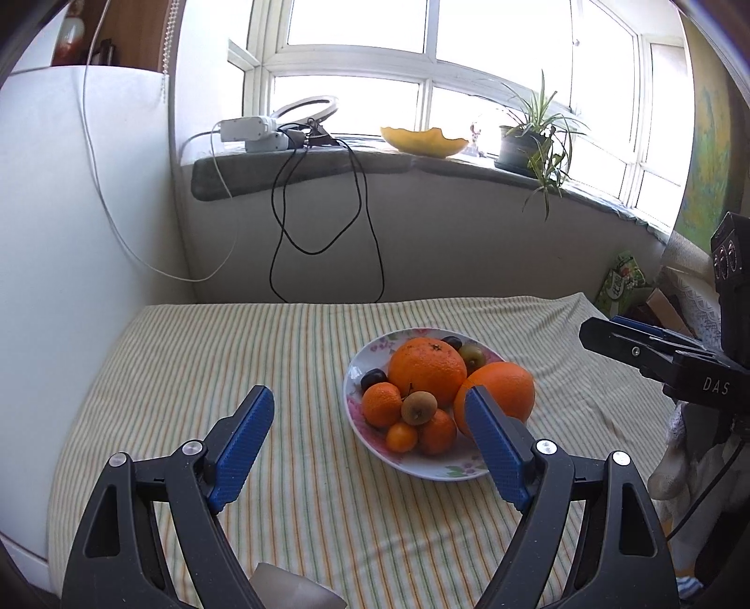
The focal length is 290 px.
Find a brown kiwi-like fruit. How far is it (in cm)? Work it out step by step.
Position in the image: (418, 408)
Opposite edges: (401, 408), (437, 408)
Apparent size = 437 - 401 = 36 px
Real size: about 2.7 cm
Distance = focal length * real size / apparent size = 290 * 2.7 / 36 = 21.8 cm
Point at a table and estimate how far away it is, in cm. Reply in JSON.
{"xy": [211, 375], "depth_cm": 27.4}
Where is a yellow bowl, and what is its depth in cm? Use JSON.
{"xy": [424, 141], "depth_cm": 45.3}
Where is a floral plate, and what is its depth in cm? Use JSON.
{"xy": [422, 469], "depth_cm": 18.7}
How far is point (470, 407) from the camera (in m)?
0.11
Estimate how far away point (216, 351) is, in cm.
30.2
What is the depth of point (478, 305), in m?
0.42
